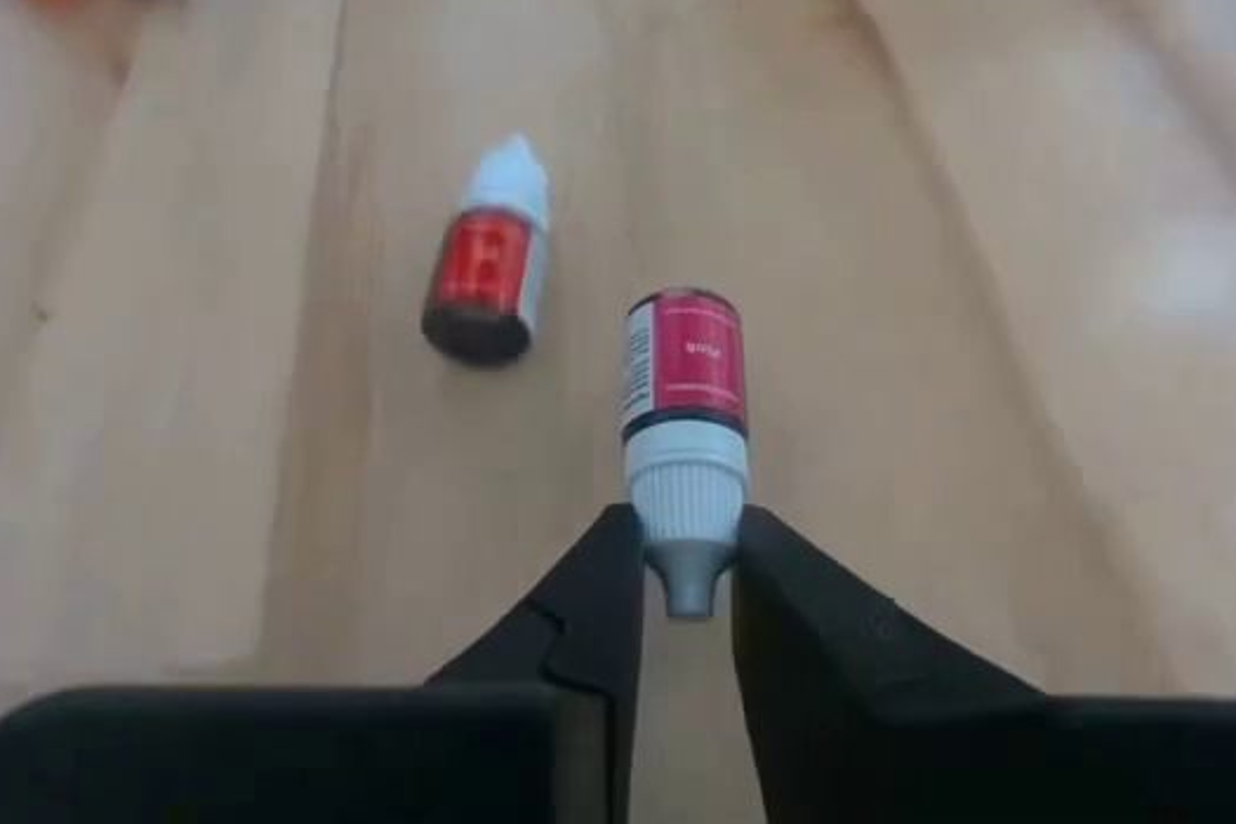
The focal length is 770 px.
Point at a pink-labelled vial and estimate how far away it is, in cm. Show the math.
Location: (686, 366)
Opposite edges: (679, 290), (691, 617)
Span in pixels = √((691 - 679)² + (617 - 290)²) = 327 px
Real span ≈ 4.6 cm
Depth = focal length × real span / span in pixels = 770 × 4.6 / 327 = 10.8 cm
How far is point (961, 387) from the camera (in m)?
0.14
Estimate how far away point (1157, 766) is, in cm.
3.4
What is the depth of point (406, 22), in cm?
18.8
